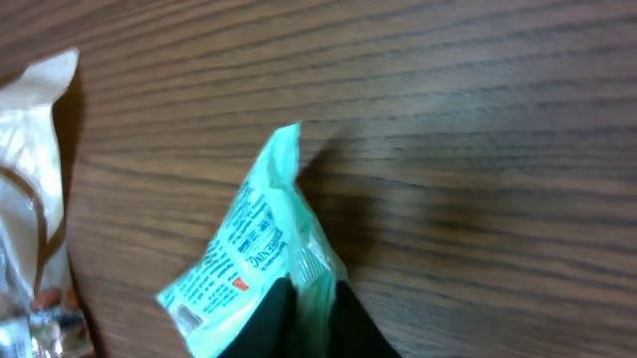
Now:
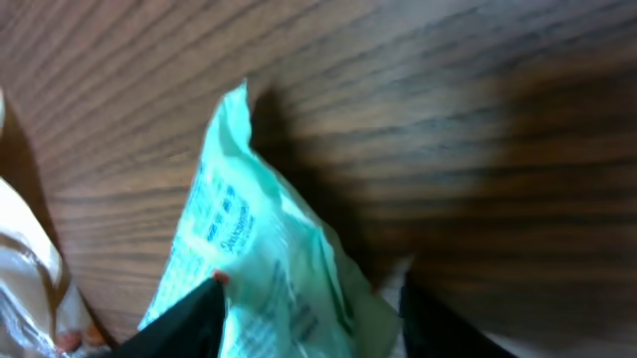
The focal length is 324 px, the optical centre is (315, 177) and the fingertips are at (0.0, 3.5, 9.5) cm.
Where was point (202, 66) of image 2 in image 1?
[293, 103]
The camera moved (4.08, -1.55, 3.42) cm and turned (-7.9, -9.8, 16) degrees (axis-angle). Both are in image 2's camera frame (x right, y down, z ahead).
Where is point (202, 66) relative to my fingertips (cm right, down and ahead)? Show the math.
Match in image 1: (293, 103)
Lens distortion: small
With the camera's turn undone = (293, 103) rotated by (7.9, 9.8, -16) degrees = (321, 56)
Shift in x = 321 - 202 = 119 px
Pixels from centre = 321 - 315 = 6 px
Depth = (focal length × move right - pixels from centre × move ahead) / shift = (324 × 4.08 - 6 × 3.42) / 119 = (1321.92 - 20.52) / 119 = 1301.4 / 119 = 10.9 cm
Right of the camera = (x - centre x) × depth / focal length = (202 - 315) × 10.9 / 324 = -3.8 cm
Down from the camera = (y - centre y) × depth / focal length = (66 - 177) × 10.9 / 324 = -3.7 cm
Offset = (right, down, depth) - fingertips = (-3.8, -3.7, 10.9) - (0.0, 3.5, 9.5) = (-3.8, -7.2, 1.4) cm
Between the fingers? no
